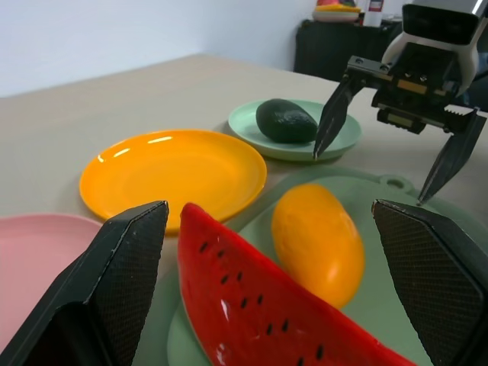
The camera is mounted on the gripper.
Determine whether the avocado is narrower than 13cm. yes
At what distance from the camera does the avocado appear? 39.0cm
